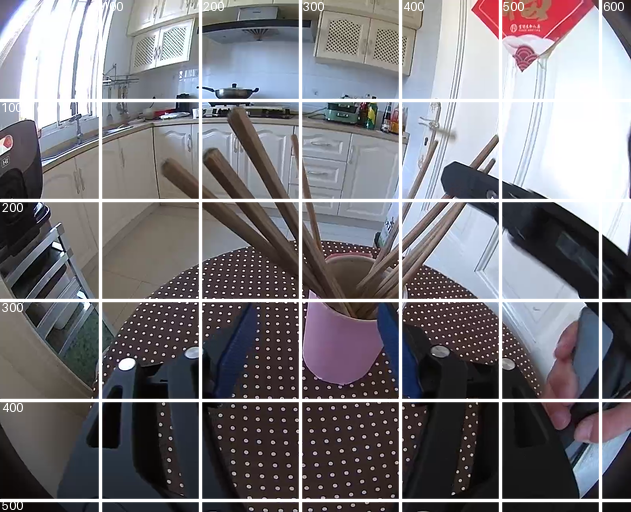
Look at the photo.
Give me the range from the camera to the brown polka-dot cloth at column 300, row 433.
roughly 0.17 m
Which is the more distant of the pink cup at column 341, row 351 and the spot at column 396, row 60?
the spot at column 396, row 60
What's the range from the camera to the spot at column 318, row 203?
roughly 1.86 m
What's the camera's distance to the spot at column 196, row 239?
roughly 1.51 m
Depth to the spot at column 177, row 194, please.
roughly 1.81 m
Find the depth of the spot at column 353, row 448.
roughly 0.16 m
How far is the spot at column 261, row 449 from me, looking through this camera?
roughly 0.15 m
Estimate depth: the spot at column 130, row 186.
roughly 1.38 m
